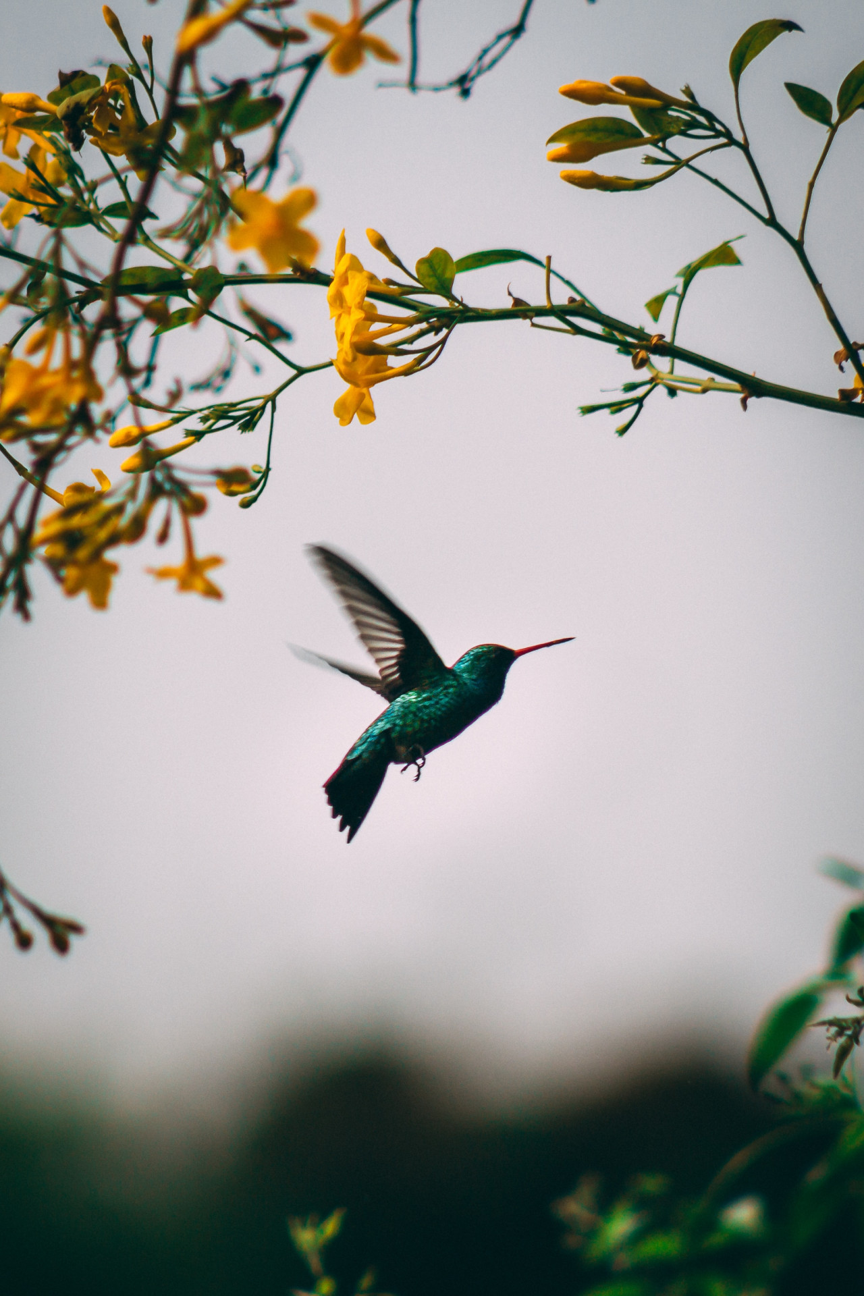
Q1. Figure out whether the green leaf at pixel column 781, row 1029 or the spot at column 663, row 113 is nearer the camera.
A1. green leaf at pixel column 781, row 1029

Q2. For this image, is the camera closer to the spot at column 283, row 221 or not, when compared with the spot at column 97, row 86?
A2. Yep.

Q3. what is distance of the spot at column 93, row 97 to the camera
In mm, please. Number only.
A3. 441

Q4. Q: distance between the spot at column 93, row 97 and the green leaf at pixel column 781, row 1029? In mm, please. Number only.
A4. 382

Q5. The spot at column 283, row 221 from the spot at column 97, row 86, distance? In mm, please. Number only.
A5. 194

